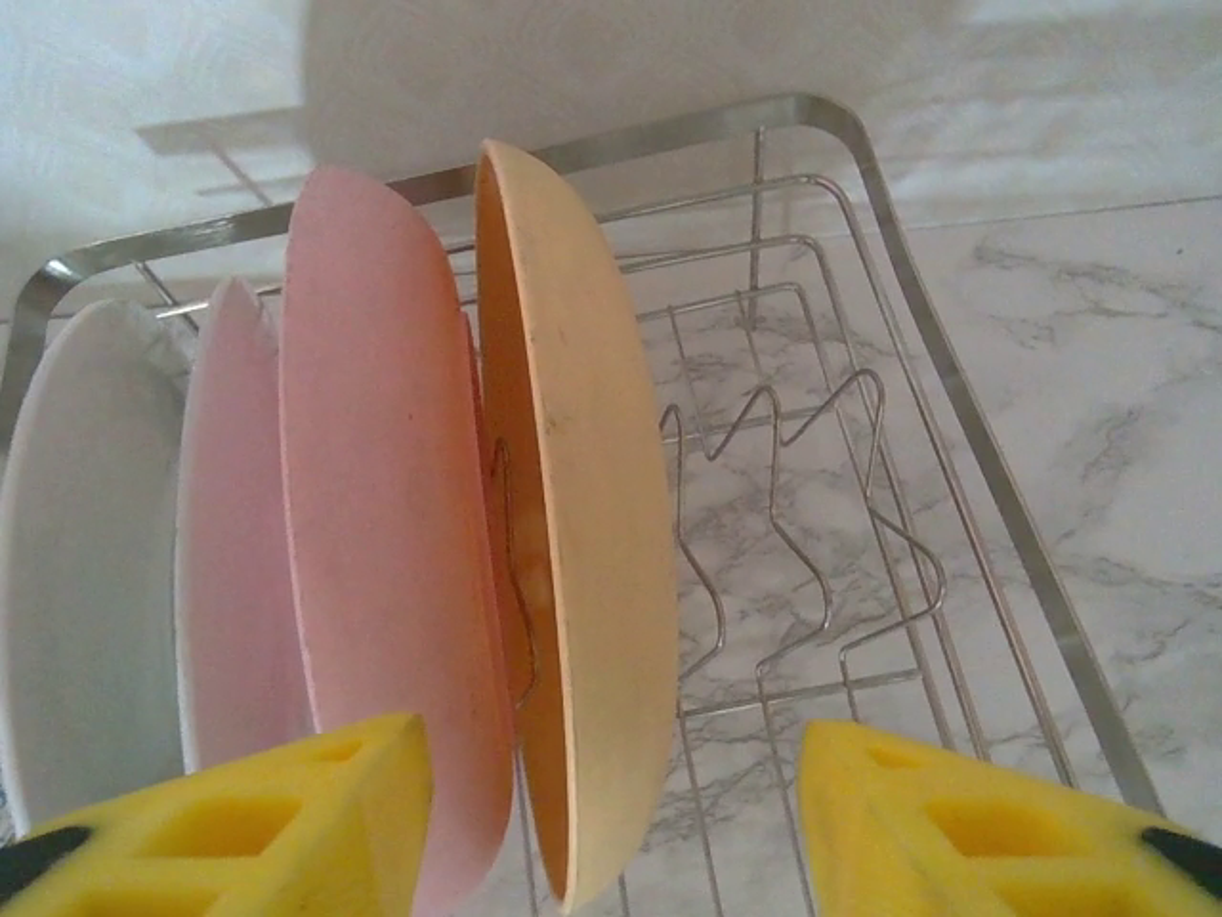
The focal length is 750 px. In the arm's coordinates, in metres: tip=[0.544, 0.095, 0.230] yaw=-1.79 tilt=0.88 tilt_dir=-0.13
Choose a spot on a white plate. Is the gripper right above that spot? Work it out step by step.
White plate: pixel (86, 495)
Spot straight below the gripper: (645, 778)
Gap right in the image ≈ -0.122 m
Gap up in the image ≈ 0.057 m
Image right, in the arm's axes = (cos(yaw), sin(yaw)) = (cos(-1.79), sin(-1.79)) = (-0.217, -0.976)
Image up, in the arm's axes = (-sin(yaw), cos(yaw)) = (0.976, -0.217)
Move = gap right * image right + gap up * image up = -0.122 * (-0.217, -0.976) + 0.057 * (0.976, -0.217) = (0.082, 0.107) m
Target = tip + move = (0.544, 0.095) + (0.082, 0.107) = (0.626, 0.202) m
Length of the move = sqrt(0.082^2 + 0.107^2) = 0.135 m
Lined up (within 0.02 m)? 0.135 >= 0.02, so no
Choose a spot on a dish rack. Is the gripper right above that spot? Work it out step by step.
Dish rack: pixel (860, 583)
Spot straight below the gripper: (645, 778)
Gap right in the image ≈ 0.076 m
Gap up in the image ≈ 0.081 m
Image right, in the arm's axes = (cos(yaw), sin(yaw)) = (cos(-1.79), sin(-1.79)) = (-0.217, -0.976)
Image up, in the arm's axes = (-sin(yaw), cos(yaw)) = (0.976, -0.217)
Move = gap right * image right + gap up * image up = 0.076 * (-0.217, -0.976) + 0.081 * (0.976, -0.217) = (0.063, -0.092) m
Target = tip + move = (0.544, 0.095) + (0.063, -0.092) = (0.607, 0.003) m
Length of the move = sqrt(0.063^2 + (-0.092)^2) = 0.112 m
Lined up (within 0.02 m)? 0.112 >= 0.02, so no
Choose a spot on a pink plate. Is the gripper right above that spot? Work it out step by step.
Pink plate: pixel (388, 524)
Spot straight below the gripper: (645, 778)
Gap right in the image ≈ -0.040 m
Gap up in the image ≈ 0.037 m
Image right, in the arm's axes = (cos(yaw), sin(yaw)) = (cos(-1.79), sin(-1.79)) = (-0.217, -0.976)
Image up, in the arm's axes = (-sin(yaw), cos(yaw)) = (0.976, -0.217)
Move = gap right * image right + gap up * image up = -0.040 * (-0.217, -0.976) + 0.037 * (0.976, -0.217) = (0.045, 0.031) m
Target = tip + move = (0.544, 0.095) + (0.045, 0.031) = (0.589, 0.126) m
Length of the move = sqrt(0.045^2 + 0.031^2) = 0.055 m
Lined up (within 0.02 m)? 0.055 >= 0.02, so no
